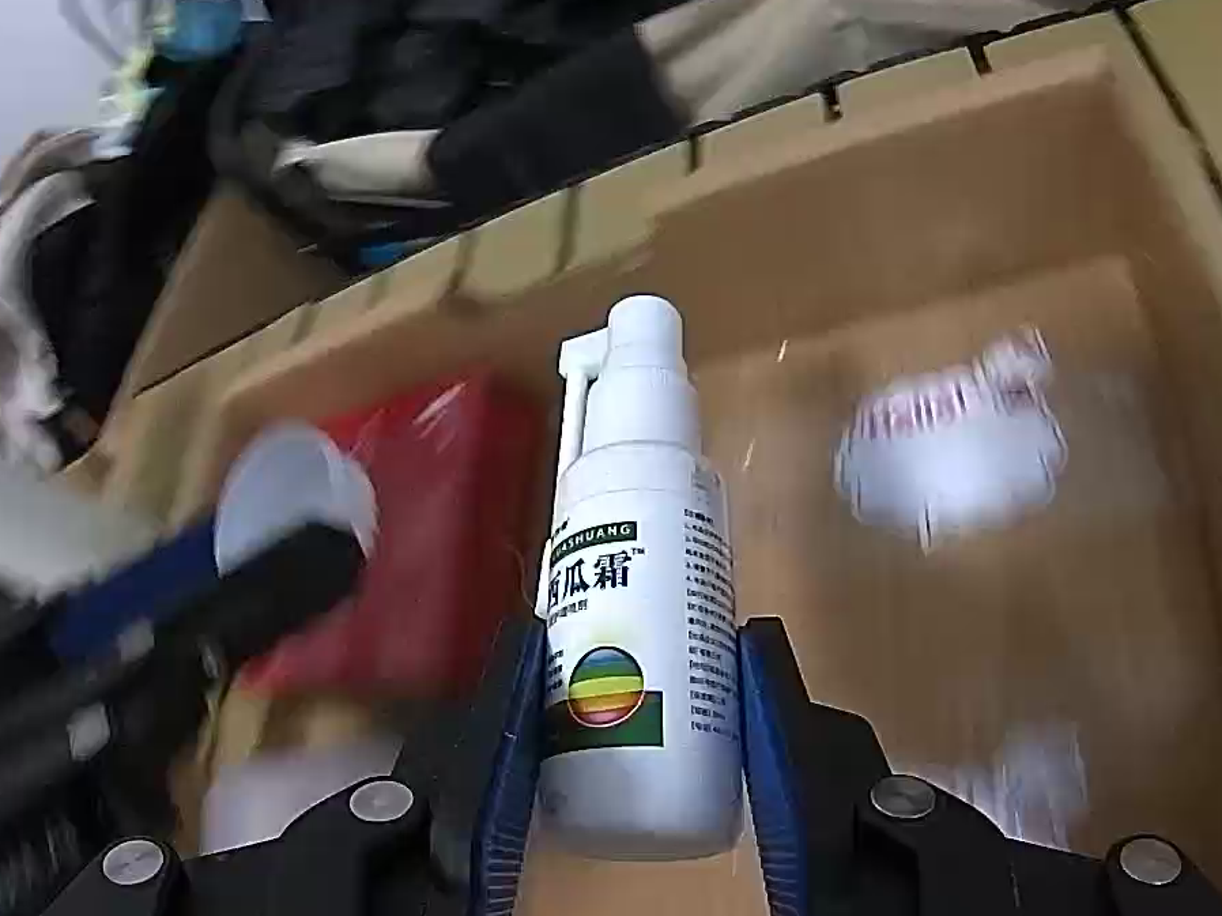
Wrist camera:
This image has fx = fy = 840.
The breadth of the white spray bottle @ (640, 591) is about 1.0 inches.
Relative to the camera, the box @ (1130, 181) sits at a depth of 6.4 inches.
